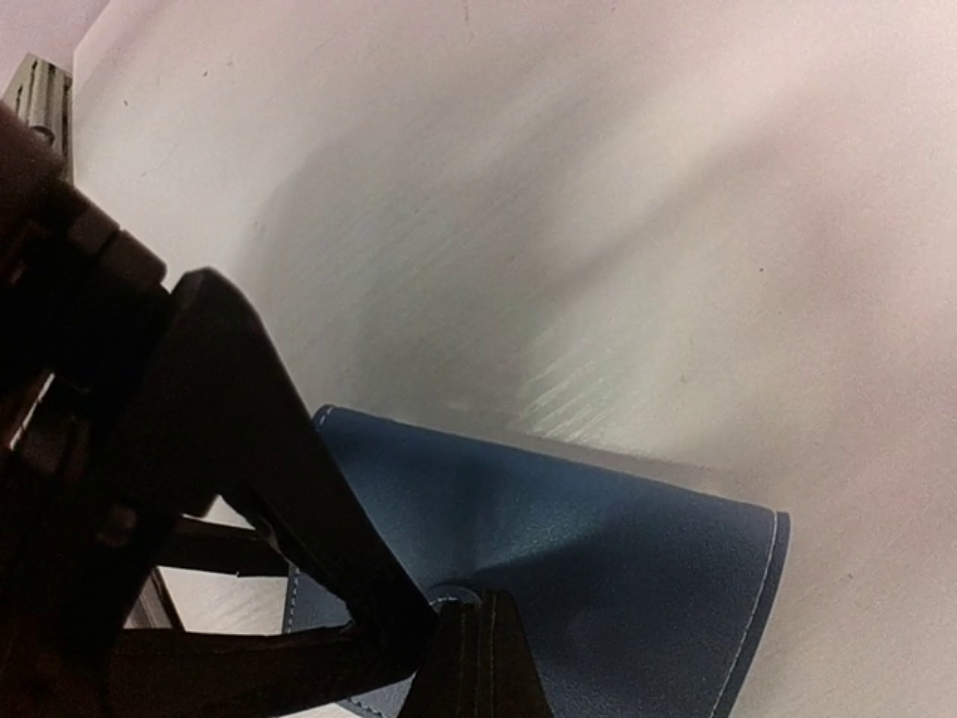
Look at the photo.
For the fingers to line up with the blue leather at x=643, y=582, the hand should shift 1.3 in right.
